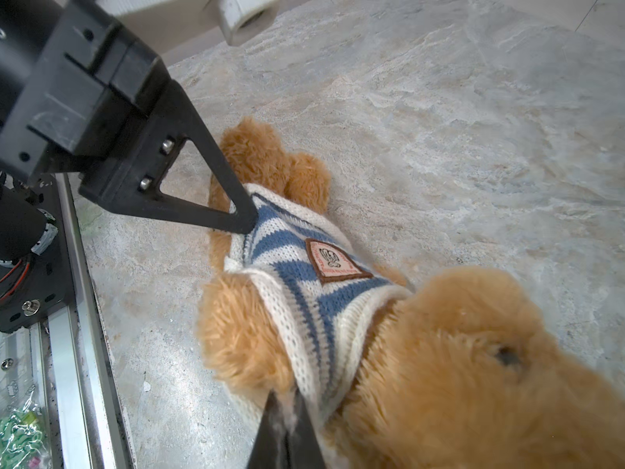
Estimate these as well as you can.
**What is the distance between the camera and the spot at <83, 67>? (Unit: millimeters)**
I'd say 85mm.

**How far does the camera sit from the spot at <236, 180>? (Unit: millimeters)**
Its depth is about 148mm.

**Which is farther away in this picture, the spot at <529, 31> or the spot at <59, 165>?**
It would be the spot at <529, 31>.

**Need the camera-distance difference: the spot at <404, 78> minus the spot at <577, 248>. (Unit: millimeters)**
Around 137mm deeper.

**How far back from the lens is the spot at <541, 68>? (Unit: millimeters)**
About 405mm from the camera.

